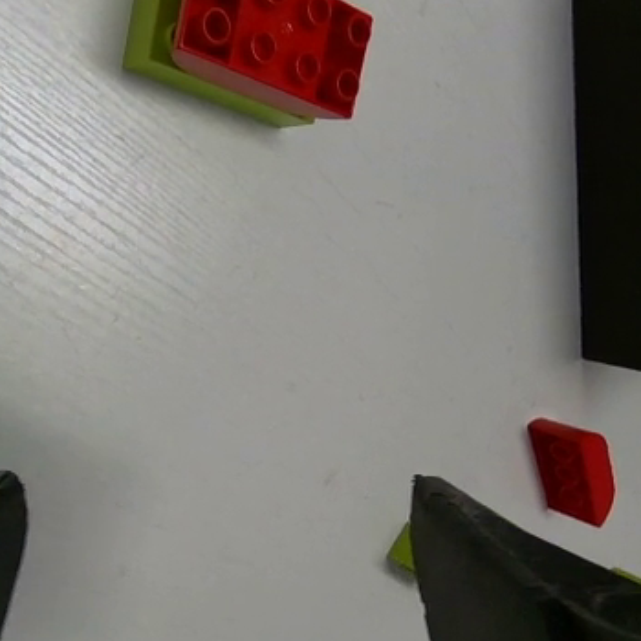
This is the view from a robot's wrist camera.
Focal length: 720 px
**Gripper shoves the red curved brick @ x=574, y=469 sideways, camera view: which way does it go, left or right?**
right

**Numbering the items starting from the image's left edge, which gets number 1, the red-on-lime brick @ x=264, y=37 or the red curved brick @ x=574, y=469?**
the red-on-lime brick

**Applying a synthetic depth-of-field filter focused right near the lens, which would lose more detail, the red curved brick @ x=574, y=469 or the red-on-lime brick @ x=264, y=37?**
the red curved brick

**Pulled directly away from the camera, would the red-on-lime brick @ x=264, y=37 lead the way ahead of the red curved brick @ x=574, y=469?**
no

